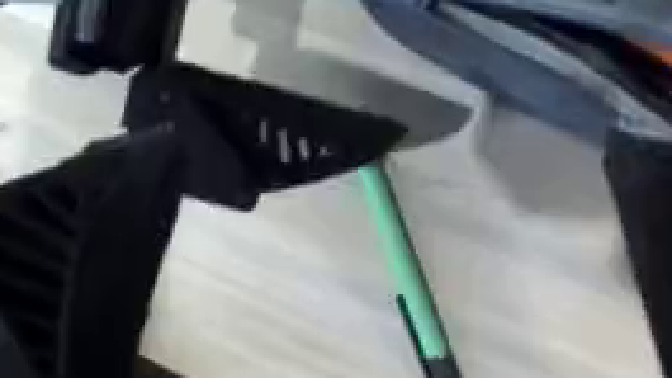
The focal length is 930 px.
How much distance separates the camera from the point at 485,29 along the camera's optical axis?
30.5 centimetres

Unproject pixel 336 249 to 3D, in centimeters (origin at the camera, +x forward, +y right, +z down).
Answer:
(45.1, 0.0, 2.9)

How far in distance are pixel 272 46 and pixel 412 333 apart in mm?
150

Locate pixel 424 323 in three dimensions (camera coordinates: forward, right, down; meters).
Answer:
(0.429, 0.041, 0.061)

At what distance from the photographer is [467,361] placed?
0.433m

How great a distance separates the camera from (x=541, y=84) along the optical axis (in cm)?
32.8

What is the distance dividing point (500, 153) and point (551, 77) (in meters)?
0.096

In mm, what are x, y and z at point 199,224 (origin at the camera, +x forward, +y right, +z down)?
(481, -69, 17)

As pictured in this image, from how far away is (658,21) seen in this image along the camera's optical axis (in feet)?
0.882

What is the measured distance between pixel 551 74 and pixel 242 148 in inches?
4.34

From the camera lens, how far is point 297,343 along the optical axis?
47.0 cm

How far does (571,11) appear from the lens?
0.277 m

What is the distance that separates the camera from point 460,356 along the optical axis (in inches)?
17.06

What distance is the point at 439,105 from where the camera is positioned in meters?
0.414

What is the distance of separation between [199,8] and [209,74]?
0.138 metres

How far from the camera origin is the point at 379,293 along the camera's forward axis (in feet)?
1.461

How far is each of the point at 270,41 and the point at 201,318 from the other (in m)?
0.149

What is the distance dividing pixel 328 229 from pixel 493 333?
0.299 ft
